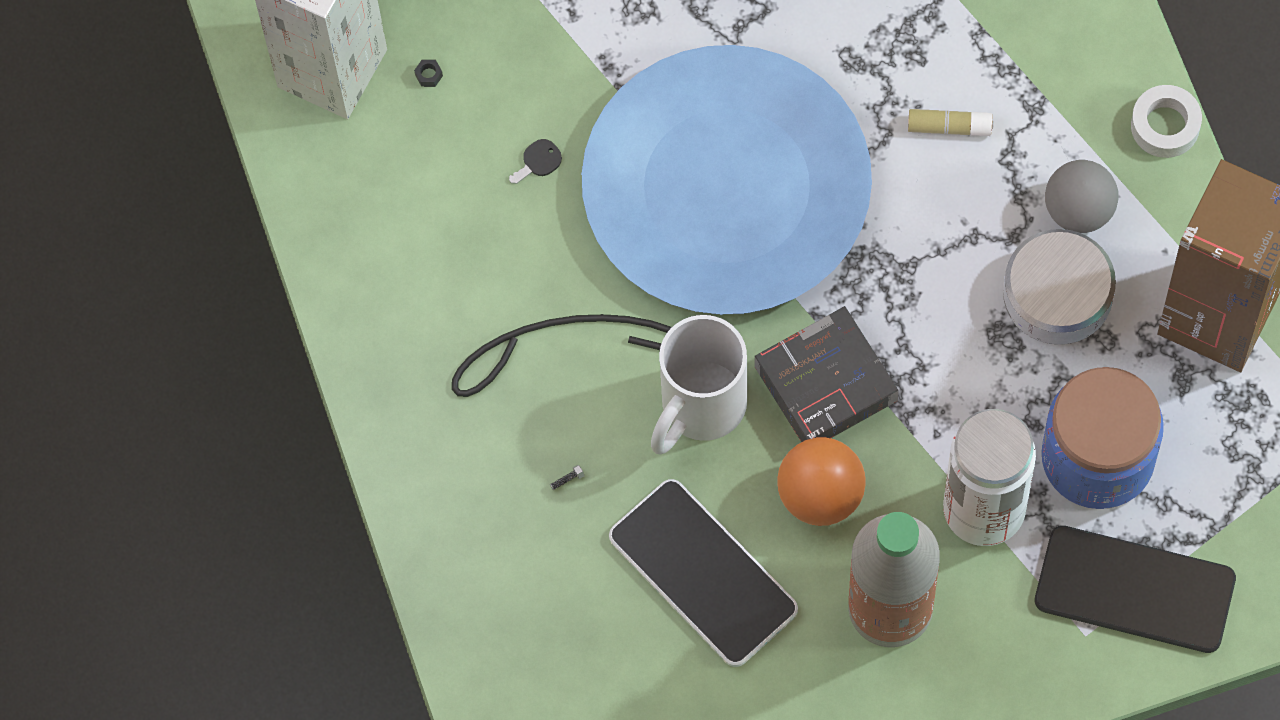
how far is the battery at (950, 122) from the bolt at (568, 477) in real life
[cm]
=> approximately 41 centimetres
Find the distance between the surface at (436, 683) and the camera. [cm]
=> approximately 334 centimetres
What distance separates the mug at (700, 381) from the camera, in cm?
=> approximately 341 centimetres
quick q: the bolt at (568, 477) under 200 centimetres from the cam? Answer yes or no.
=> no
